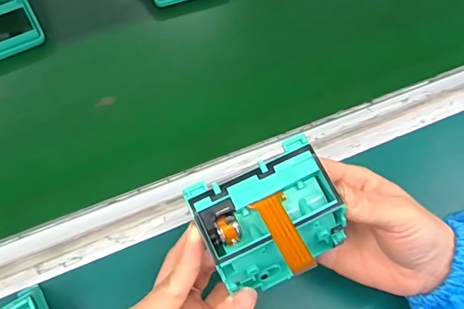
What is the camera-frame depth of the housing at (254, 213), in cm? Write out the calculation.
Opposite edges: (206, 248), (335, 186)
True size across the view ≈ 7.9 cm
Size in the image = √((335 - 206)² + (248 - 186)²) = 143 px
Focal length ≈ 450 px
Distance from the camera = focal length · true size / size in the image = 450 · 7.9 / 143 = 24.9 cm
